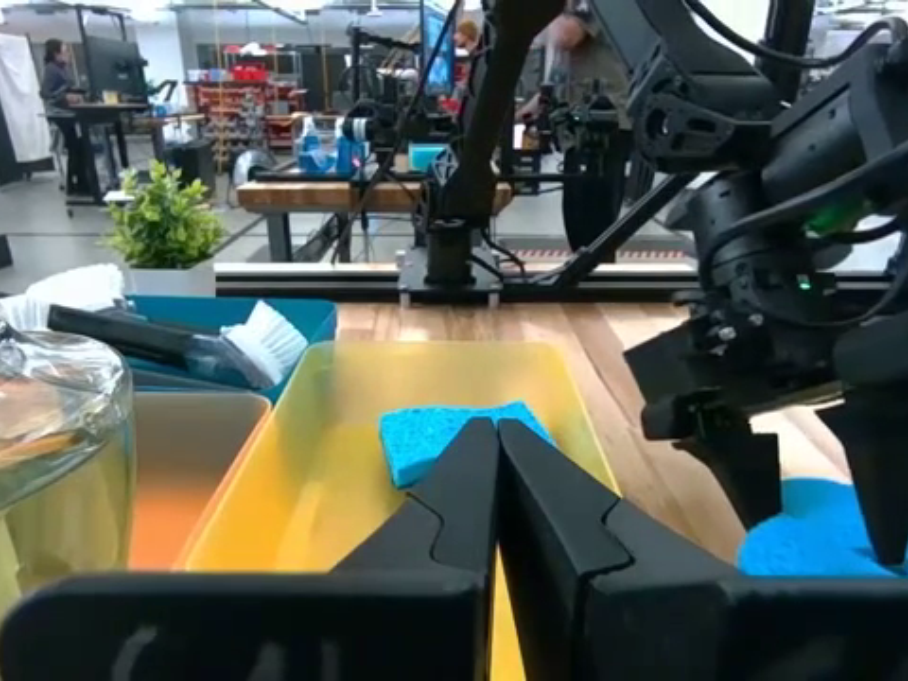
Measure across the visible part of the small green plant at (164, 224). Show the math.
Physical size ≈ 10.3 cm
Endpoints: (144, 267), (183, 188)
Size in the image = √((183 − 144)² + (267 − 188)²) = 88 px
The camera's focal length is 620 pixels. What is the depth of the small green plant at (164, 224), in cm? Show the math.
Distance from the camera = focal length × physical size ÷ size in the image = 620 × 10.3 ÷ 88 = 72.6 cm
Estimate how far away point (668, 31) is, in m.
0.359
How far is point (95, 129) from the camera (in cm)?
403.6
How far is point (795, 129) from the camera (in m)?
0.303
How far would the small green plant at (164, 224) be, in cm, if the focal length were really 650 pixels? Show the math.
Distance from the camera = focal length × physical size ÷ size in the image = 650 × 10.3 ÷ 88 = 76.1 cm
